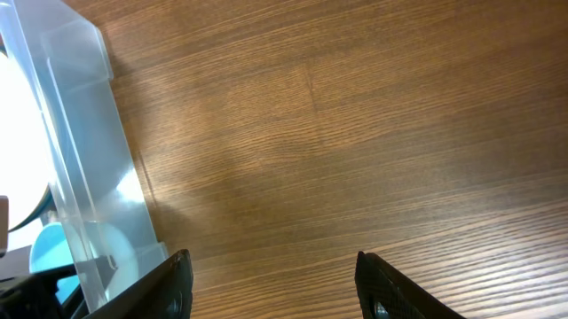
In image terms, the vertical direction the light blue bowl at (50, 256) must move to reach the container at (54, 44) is up.
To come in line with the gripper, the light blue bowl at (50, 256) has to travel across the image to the right.
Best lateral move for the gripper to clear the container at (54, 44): right.
